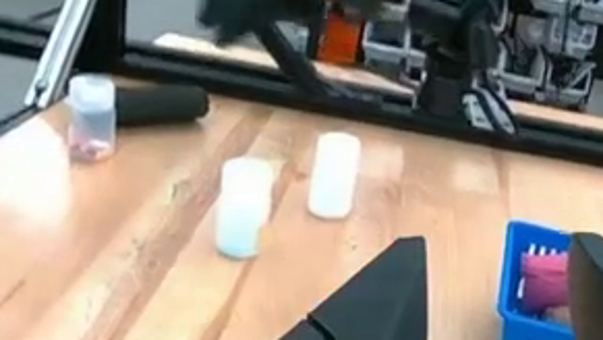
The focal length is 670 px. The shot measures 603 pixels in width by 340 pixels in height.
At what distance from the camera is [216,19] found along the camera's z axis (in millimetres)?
521

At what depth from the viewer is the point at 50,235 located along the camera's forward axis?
474 millimetres

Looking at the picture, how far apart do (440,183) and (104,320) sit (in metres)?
0.32

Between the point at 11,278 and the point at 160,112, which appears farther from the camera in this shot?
the point at 160,112

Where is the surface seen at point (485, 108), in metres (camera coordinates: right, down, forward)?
(0.205, -0.068, 0.717)

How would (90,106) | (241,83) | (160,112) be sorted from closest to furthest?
(90,106), (160,112), (241,83)

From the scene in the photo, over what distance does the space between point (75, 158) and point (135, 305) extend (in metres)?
0.20

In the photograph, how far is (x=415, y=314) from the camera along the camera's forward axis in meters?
0.08

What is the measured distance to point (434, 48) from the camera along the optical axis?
0.69 m

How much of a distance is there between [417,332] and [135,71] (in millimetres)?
703

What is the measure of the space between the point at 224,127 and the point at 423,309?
0.58 meters

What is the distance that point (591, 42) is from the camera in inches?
84.87

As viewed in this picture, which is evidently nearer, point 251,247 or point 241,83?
point 251,247

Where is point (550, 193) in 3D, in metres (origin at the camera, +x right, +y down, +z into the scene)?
(0.240, 0.024, 0.615)

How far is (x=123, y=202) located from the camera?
0.52 metres

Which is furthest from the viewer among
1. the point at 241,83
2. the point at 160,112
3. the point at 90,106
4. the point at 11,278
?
the point at 241,83

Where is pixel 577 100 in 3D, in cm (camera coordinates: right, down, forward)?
(100.1, -25.1, 228.9)

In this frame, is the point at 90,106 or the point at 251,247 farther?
the point at 90,106

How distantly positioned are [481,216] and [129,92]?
13.17 inches

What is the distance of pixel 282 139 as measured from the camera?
65.7 centimetres

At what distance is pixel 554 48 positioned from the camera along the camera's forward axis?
7.212 ft

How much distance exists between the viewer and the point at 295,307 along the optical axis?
1.400 feet

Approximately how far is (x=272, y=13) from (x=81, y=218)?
20.3cm
